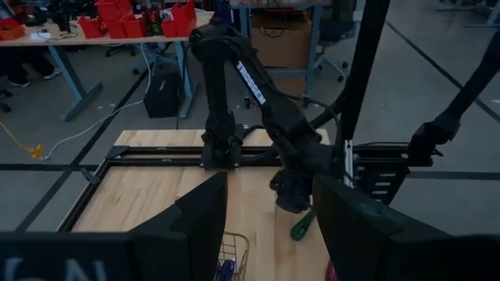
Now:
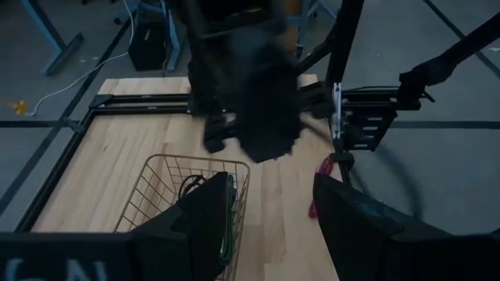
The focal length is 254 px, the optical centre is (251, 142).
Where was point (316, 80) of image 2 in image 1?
[326, 134]
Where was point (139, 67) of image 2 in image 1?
[152, 114]
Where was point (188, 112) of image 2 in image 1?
[201, 165]
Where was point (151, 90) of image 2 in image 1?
[166, 142]
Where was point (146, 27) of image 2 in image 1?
[162, 79]
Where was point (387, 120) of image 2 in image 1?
[399, 176]
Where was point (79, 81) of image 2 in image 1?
[94, 126]
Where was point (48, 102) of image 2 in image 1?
[62, 146]
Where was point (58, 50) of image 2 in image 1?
[79, 97]
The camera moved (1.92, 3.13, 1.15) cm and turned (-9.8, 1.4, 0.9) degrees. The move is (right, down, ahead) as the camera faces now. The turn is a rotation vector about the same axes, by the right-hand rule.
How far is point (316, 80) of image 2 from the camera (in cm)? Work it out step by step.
In image 1: (326, 134)
Lens distortion: small
Without the rotation = (326, 134) rotated by (9.8, -1.4, -0.9) degrees = (320, 89)
Parallax in y = 89 − 80 = 9 px, too small to triangulate
Estimated depth ≈ 90.0 cm
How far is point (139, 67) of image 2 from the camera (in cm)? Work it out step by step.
In image 1: (152, 114)
Lens distortion: small
Without the rotation = (152, 114) rotated by (9.8, -1.4, -0.9) degrees = (140, 70)
Parallax in y = 70 − 67 = 3 px, too small to triangulate
Estimated depth ≈ 249.1 cm
